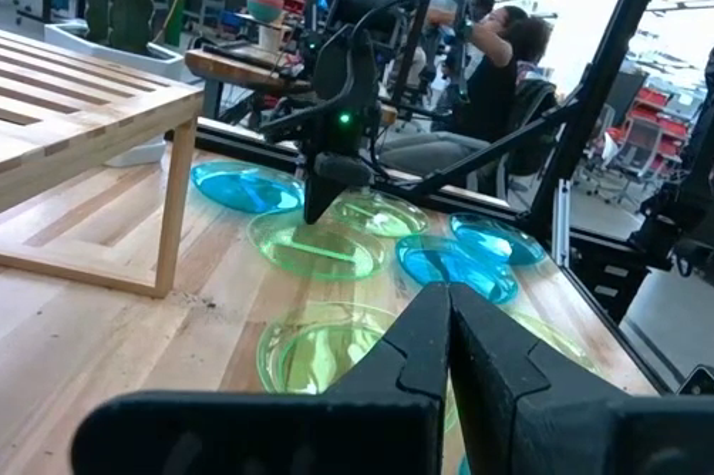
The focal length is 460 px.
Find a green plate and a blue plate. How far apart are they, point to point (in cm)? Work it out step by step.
Green plate: pixel (326, 252), depth ~ 52.8 cm
Blue plate: pixel (433, 256), depth ~ 59.5 cm
Gap in the image plane ~ 12.6 cm
Depth gap = 59.5 - 52.8 = 6.7 cm
Straight-line distance = sqrt(gap in the image plane**2 + depth gap**2) = sqrt(12.6**2 + 6.7**2) = 14.3 cm
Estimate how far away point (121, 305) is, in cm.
34.7
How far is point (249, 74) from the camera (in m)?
1.672
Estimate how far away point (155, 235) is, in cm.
45.1
